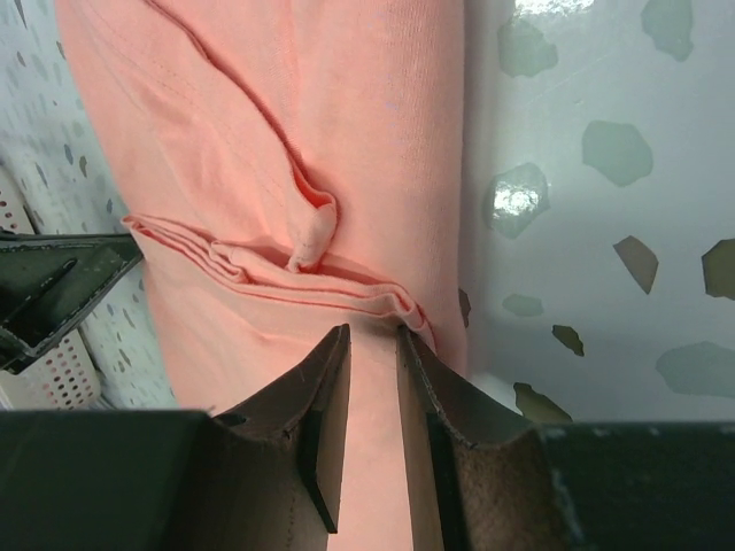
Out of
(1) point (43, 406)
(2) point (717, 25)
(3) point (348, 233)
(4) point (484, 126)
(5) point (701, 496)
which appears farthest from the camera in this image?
(1) point (43, 406)

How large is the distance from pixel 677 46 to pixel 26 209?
0.550 m

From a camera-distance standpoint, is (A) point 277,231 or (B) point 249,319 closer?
(A) point 277,231

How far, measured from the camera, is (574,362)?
12.2 centimetres

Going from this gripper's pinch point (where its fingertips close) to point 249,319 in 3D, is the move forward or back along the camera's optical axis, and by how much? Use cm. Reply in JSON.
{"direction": "forward", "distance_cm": 4.3}

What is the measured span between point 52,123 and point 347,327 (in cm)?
29.9

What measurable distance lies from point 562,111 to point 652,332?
56mm

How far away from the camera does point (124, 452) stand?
3.2 centimetres

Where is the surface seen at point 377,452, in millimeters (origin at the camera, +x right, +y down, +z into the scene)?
(0, 67, 178)

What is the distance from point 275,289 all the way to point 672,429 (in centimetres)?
14.6

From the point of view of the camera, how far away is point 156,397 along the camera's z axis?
41.3 centimetres

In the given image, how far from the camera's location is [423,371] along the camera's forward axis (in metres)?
0.101

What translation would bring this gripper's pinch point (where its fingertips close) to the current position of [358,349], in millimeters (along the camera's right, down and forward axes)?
(-5, 6, 10)

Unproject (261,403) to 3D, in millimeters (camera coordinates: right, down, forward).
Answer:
(-21, 22, 83)

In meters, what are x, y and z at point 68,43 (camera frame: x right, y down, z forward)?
(-0.147, -0.114, 0.213)

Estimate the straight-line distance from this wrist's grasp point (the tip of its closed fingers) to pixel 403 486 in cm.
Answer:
6.9

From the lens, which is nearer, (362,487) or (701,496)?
(701,496)

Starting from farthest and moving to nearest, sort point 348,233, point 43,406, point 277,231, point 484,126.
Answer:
point 43,406 > point 277,231 > point 348,233 > point 484,126

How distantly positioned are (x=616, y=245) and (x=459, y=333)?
0.050 m

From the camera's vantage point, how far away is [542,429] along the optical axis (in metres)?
0.033

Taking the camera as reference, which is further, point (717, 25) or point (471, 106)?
point (471, 106)

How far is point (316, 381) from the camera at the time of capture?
0.095 m

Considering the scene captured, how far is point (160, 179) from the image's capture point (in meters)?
0.215

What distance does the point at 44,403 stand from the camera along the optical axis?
1.556ft

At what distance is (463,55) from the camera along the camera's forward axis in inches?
4.18

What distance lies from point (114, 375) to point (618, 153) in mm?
538

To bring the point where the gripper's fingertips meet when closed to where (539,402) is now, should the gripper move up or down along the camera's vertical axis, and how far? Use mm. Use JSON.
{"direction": "down", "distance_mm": 18}
